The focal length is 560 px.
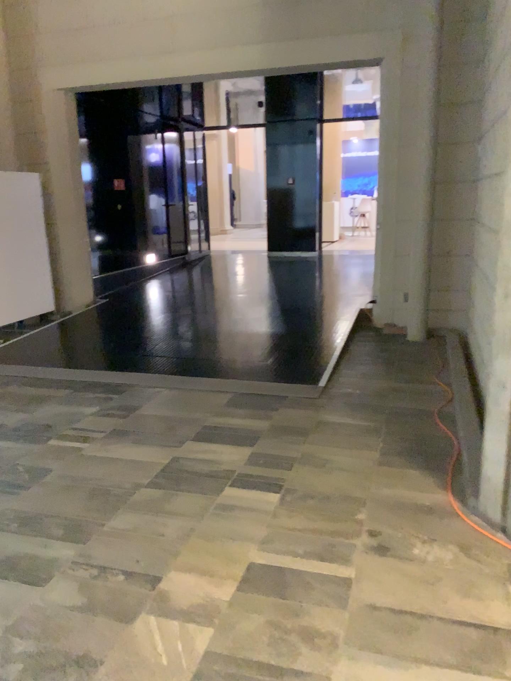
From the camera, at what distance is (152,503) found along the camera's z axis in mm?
2914

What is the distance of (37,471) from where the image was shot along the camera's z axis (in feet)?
10.8

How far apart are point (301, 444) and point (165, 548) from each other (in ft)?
4.23

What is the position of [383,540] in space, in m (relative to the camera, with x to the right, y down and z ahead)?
(0.59, 0.94, 2.57)

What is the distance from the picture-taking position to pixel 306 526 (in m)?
2.68

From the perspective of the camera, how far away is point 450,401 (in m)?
4.13

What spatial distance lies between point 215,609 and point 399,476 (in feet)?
4.56

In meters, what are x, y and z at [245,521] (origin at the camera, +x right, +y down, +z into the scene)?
(-0.05, 0.91, 2.73)

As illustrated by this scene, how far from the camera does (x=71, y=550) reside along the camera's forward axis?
8.29ft

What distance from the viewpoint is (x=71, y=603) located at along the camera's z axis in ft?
7.19

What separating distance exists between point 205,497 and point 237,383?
187cm

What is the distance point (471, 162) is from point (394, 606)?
376 cm

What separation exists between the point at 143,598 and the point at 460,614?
121cm

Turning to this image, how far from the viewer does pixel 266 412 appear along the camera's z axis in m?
4.14

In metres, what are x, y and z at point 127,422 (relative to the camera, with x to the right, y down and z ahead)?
(-0.90, 0.64, 3.99)

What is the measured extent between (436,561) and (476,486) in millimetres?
559

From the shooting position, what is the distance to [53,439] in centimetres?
374

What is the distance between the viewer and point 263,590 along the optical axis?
7.40 feet
